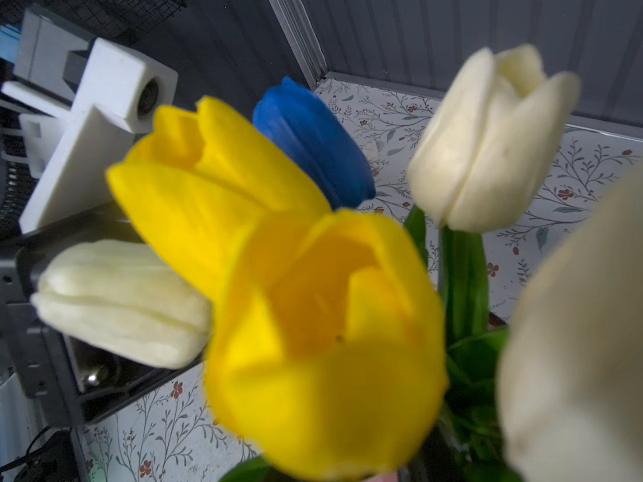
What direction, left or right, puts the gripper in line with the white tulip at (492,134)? right
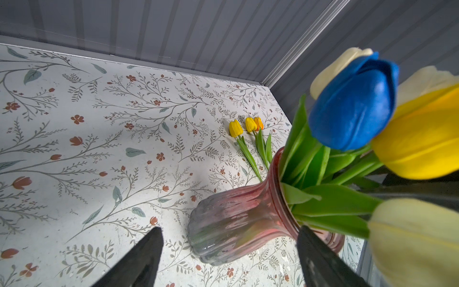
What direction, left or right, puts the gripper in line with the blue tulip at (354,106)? right
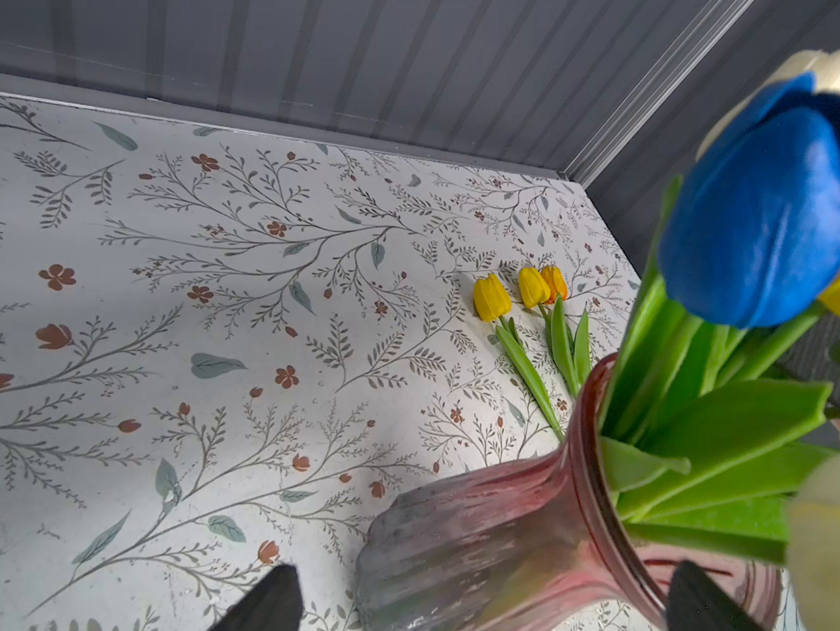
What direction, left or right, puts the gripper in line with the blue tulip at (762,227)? right
